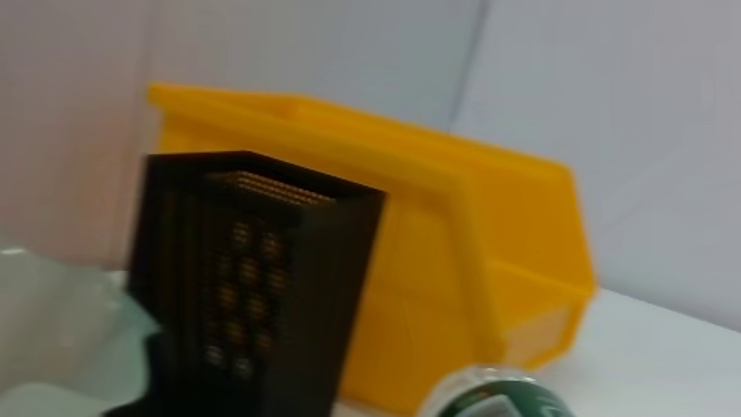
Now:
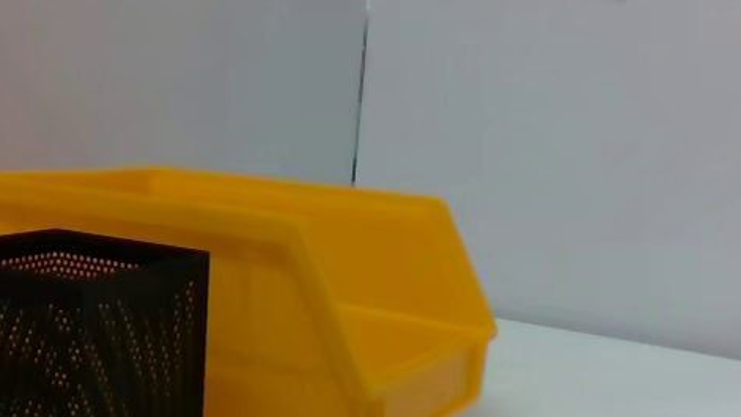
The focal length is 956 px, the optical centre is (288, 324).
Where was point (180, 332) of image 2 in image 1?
[352, 260]
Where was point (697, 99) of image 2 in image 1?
out of view
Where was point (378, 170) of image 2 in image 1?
[479, 120]
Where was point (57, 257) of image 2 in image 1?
[244, 177]
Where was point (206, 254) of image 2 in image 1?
[385, 194]
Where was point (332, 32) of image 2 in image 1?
out of view
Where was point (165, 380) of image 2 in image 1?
[335, 298]
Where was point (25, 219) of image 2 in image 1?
[202, 135]
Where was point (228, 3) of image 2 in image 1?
out of view
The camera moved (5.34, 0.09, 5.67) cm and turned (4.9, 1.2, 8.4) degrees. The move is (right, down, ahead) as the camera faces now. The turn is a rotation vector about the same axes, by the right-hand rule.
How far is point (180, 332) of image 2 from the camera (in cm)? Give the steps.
Same point in image 1: (352, 260)
Lens distortion: small
With the camera's turn undone = (352, 260) rotated by (-4.9, -1.2, -8.4) degrees = (328, 334)
Parallax in x = 328 − 180 = 148 px
Pixels from centre = 328 − 288 = 40 px
Depth = (focal length × move right − pixels from centre × move ahead) / parallax = (956 × 5.34 − 40 × 5.67) / 148 = (5105.04 − 226.8) / 148 = 4878.24 / 148 = 33.0 cm
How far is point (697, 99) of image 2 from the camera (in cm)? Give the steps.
Same point in image 1: out of view, so can't triangulate
Depth ≈ 70.4 cm
